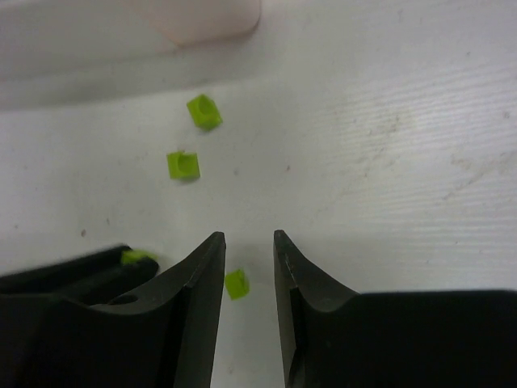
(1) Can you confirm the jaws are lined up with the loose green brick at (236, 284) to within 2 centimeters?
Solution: No.
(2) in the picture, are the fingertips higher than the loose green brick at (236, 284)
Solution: Yes.
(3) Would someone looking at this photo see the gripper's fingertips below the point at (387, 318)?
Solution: No.
